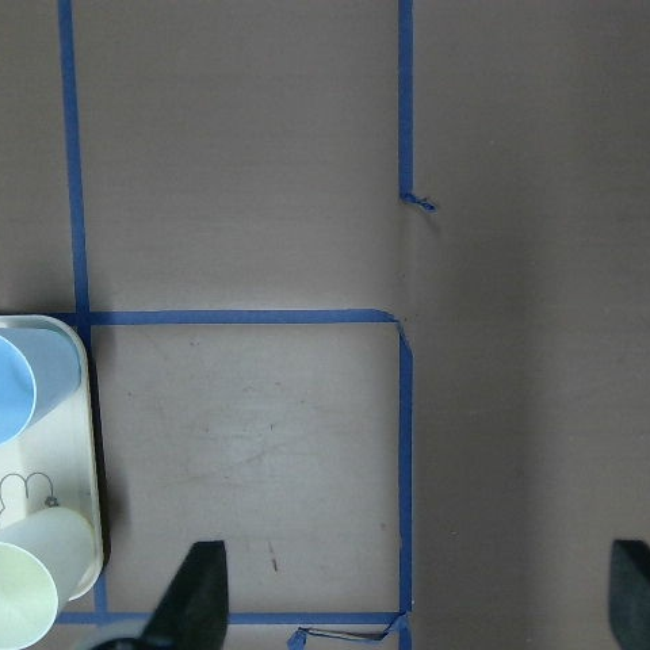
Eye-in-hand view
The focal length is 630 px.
- Sideways, where's the white IKEA cup @ (10, 582) compared to the fingertips? Reply in plain English.
- Should be 29.0 centimeters to the left.
- The white IKEA cup @ (10, 582) — how far ahead of the fingertips along the approach axis? Reply in plain English.
- 29.1 centimeters along the approach axis.
